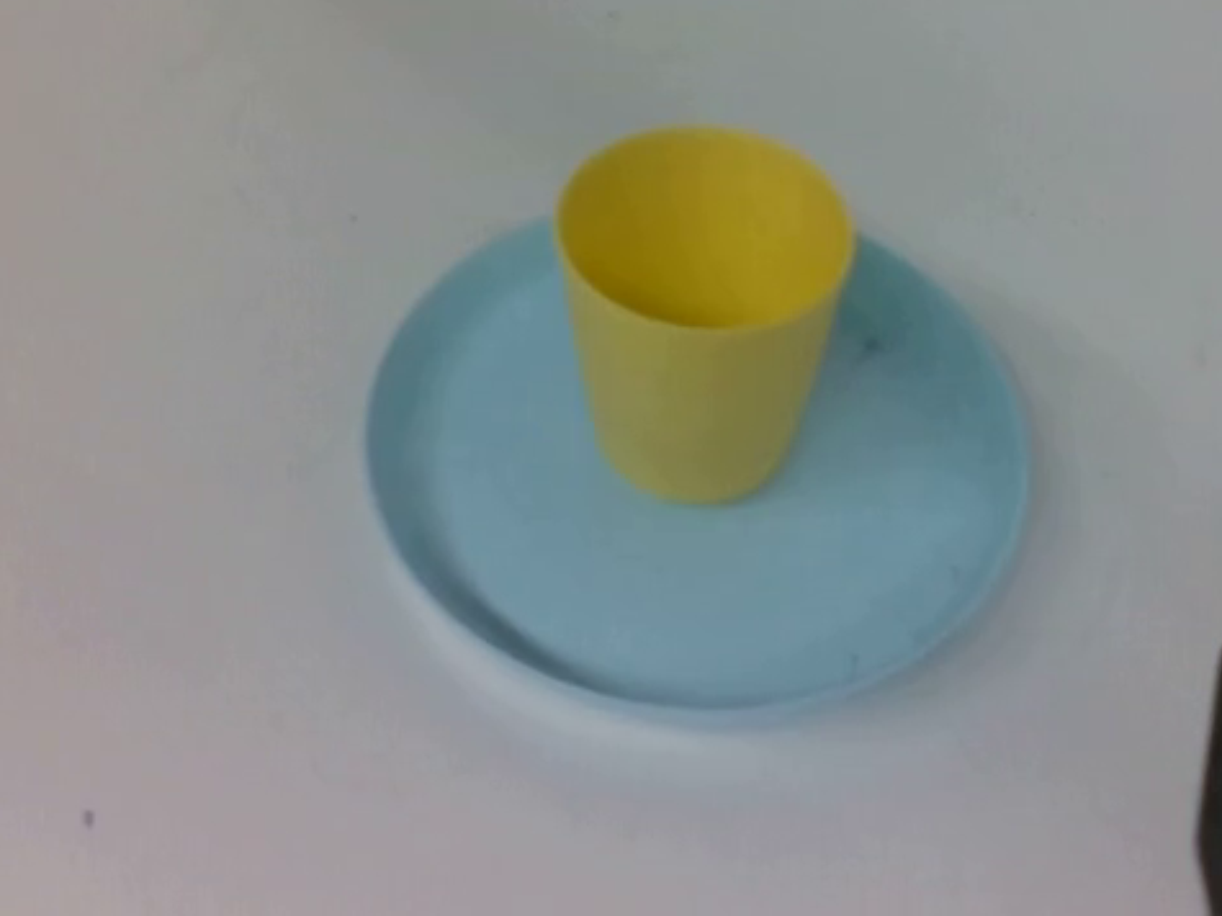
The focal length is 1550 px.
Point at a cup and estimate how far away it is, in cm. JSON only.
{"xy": [703, 235], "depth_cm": 41.8}
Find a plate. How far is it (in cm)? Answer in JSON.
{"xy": [783, 600], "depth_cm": 40.7}
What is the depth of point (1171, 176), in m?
0.53
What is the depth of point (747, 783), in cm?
37.5
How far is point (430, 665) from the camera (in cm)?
39.3
